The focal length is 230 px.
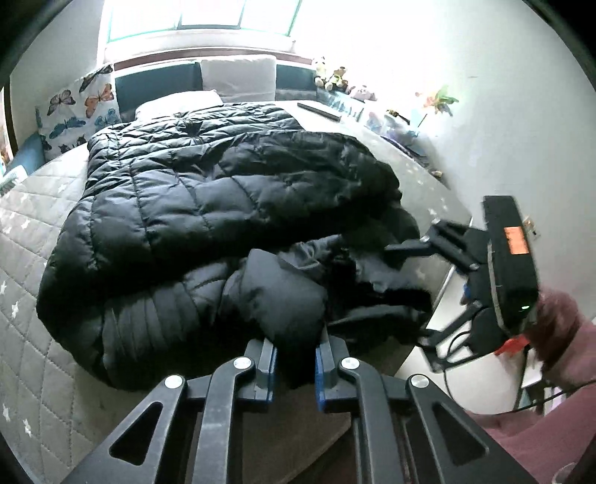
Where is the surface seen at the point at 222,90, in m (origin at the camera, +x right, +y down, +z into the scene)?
(-0.529, -1.171, 1.236)

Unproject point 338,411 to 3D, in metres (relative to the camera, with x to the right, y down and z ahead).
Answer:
(0.014, 0.053, 0.066)

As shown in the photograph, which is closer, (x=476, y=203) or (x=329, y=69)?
(x=476, y=203)

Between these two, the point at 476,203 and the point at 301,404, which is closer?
the point at 301,404

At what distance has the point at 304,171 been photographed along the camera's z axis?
0.24m

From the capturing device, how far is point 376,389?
0.202ft

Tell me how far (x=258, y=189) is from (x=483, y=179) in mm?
1543

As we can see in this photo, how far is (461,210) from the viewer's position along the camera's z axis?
0.46 meters

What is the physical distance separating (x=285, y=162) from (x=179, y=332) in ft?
0.66

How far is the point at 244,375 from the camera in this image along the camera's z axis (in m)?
0.07

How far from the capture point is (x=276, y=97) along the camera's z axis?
1559 millimetres

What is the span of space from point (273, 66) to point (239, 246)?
1.82 m

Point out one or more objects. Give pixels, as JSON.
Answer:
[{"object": "bed", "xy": [26, 231]}]

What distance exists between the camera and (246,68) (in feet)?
3.93

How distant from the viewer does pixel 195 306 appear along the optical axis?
0.480 ft

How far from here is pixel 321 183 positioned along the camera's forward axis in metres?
0.24

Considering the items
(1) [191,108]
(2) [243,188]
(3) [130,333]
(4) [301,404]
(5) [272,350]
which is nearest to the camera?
(5) [272,350]

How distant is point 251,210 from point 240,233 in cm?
2.3
